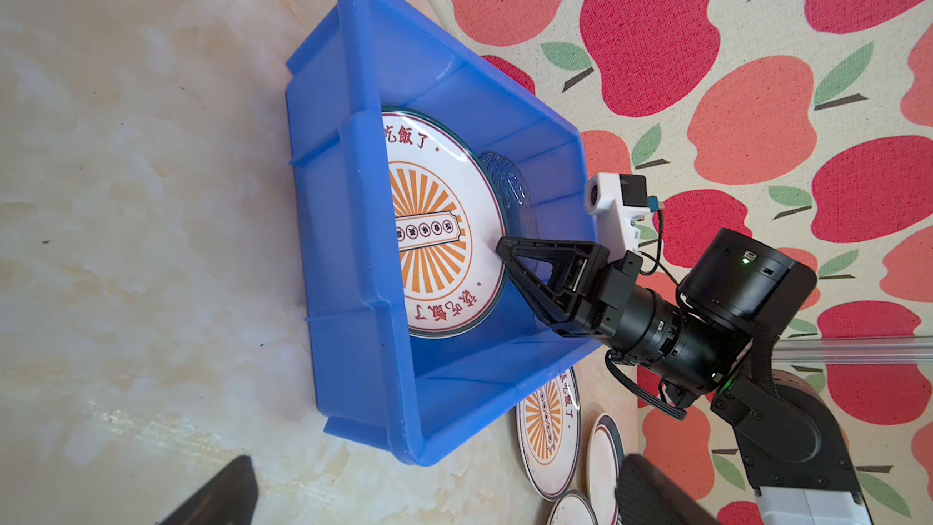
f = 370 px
<question>Horizontally speaking, is the blue plastic bin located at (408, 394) right of the tool tip? (Y/N)</question>
<answer>N.</answer>
<question>Project the fingertip-to-blue plastic bin vector onto the approach axis: how long is it (centimetres)? Round it. Leave out the unit.</question>
<answer>7</answer>
